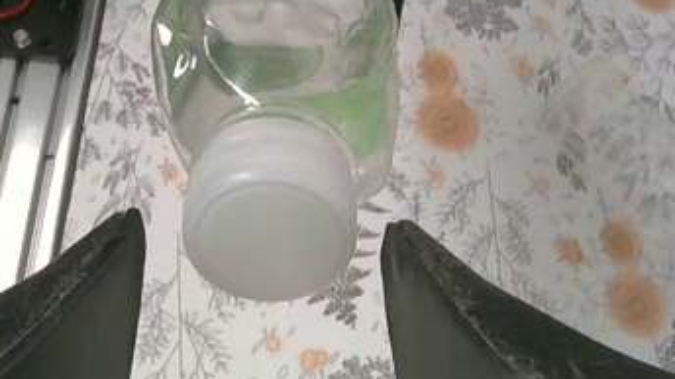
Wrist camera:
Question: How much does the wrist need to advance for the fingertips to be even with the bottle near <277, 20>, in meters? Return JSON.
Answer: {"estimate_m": 0.05}

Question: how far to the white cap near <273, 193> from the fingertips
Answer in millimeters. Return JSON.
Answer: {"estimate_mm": 20}

